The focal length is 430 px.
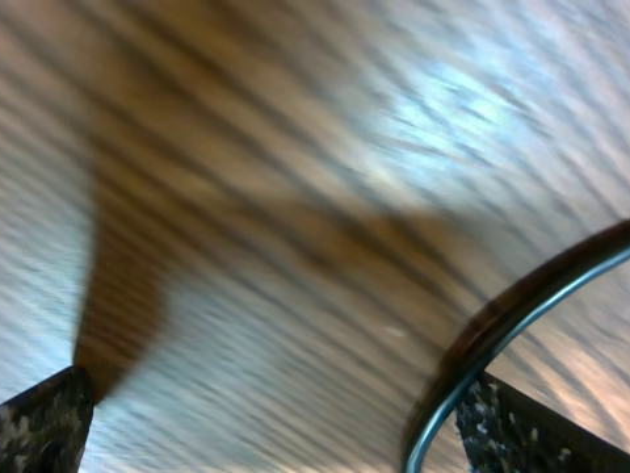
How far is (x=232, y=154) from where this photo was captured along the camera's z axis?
6.9 cm

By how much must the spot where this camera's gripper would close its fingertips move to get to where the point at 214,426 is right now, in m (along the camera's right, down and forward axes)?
(-0.013, 0.009, 0.000)

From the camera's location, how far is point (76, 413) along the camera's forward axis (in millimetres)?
88

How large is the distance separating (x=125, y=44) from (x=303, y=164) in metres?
0.033

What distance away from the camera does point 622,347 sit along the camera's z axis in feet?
0.303

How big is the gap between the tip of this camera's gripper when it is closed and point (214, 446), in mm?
20

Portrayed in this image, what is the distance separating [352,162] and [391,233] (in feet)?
0.050

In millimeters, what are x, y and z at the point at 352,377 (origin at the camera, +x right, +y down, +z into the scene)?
(8, 30, 91)

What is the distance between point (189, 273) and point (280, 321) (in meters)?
0.020

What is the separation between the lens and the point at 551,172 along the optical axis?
0.245 feet

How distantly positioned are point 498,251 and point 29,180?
8.4 centimetres

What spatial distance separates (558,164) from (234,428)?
0.084 m

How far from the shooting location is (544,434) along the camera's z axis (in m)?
0.070

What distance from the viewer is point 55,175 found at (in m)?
0.068

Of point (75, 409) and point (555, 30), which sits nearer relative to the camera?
point (555, 30)

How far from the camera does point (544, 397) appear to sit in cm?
9.7

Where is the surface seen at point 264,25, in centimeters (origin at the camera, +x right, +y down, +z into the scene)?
(-0.7, -3.1, 6.2)

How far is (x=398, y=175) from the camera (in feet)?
0.240

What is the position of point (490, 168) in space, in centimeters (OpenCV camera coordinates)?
(2.9, -1.1, 7.4)

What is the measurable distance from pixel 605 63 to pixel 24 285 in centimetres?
10.6

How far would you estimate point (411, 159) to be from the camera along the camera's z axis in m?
0.072

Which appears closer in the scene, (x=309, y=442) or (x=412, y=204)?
(x=412, y=204)

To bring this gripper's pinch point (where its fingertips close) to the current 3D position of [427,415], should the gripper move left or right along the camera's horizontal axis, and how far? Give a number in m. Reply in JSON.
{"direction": "right", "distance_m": 0.034}
